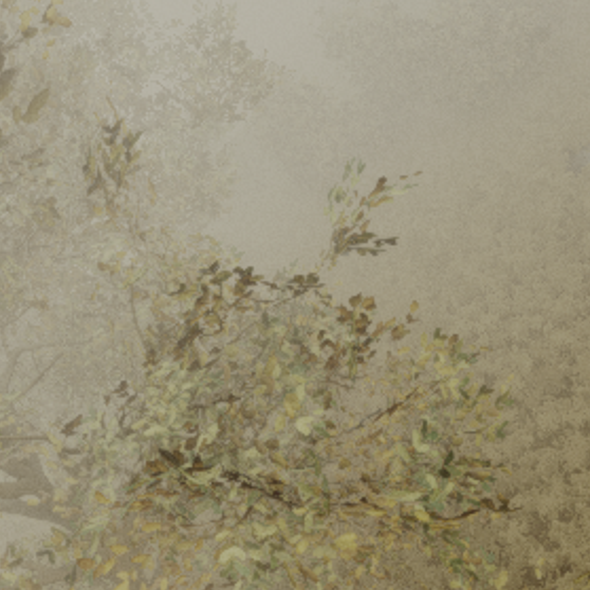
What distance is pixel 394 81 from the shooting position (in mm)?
29872

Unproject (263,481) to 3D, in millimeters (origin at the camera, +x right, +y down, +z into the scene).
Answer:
(-346, 1926, 6789)

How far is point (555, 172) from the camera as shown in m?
22.3

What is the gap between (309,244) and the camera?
92.0ft

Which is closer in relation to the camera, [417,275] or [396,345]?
[396,345]

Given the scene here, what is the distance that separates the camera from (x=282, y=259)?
91.2 feet

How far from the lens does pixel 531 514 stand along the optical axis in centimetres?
1326

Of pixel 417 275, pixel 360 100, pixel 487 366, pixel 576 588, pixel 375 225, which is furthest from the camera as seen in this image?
pixel 360 100

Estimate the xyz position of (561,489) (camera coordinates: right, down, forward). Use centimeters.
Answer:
(484, 368, 1303)

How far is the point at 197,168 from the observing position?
21664mm

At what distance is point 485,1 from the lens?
101 ft

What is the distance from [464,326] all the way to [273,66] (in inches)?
606

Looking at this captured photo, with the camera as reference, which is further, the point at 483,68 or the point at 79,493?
the point at 483,68

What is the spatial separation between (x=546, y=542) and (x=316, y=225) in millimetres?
18145

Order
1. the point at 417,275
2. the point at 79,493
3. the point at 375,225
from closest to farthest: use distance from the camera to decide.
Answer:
1. the point at 79,493
2. the point at 417,275
3. the point at 375,225

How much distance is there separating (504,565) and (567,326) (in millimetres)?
6330

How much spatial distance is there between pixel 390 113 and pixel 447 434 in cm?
2413

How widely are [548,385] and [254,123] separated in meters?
18.2

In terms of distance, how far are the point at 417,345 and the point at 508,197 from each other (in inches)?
259

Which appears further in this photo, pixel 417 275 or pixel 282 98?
pixel 282 98
